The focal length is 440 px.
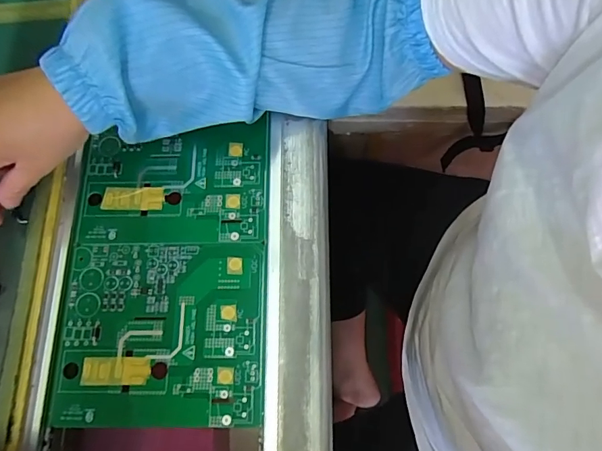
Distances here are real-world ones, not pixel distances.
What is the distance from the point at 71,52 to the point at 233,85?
0.110 meters

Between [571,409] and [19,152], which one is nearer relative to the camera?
[571,409]

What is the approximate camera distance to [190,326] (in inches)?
13.67

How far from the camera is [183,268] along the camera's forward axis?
14.24 inches

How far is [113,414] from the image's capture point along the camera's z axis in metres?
0.331

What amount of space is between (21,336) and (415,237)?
462mm

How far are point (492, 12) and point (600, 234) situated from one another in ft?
0.521

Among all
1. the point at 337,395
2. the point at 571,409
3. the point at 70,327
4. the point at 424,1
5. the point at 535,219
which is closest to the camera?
the point at 571,409

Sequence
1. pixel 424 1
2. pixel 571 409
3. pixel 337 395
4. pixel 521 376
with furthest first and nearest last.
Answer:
1. pixel 337 395
2. pixel 424 1
3. pixel 521 376
4. pixel 571 409

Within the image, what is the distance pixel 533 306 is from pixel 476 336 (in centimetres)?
4.6

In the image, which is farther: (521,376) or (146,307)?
(146,307)

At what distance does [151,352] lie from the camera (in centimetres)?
34.3

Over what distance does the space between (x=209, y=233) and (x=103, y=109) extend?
0.124 meters

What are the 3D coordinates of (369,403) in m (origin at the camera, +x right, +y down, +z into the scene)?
(0.134, 0.350, 0.862)

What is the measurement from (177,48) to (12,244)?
8.46 inches

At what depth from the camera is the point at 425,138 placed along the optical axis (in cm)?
71.5

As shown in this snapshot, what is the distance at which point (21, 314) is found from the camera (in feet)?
1.131

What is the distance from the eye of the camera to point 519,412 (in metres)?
0.226

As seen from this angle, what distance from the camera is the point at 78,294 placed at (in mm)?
361

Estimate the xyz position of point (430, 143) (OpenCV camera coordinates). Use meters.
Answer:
(0.216, -0.137, 0.734)

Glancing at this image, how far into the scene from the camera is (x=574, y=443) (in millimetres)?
197

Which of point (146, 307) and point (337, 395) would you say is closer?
point (146, 307)

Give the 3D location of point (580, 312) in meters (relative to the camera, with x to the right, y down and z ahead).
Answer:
(0.142, 0.044, 0.223)
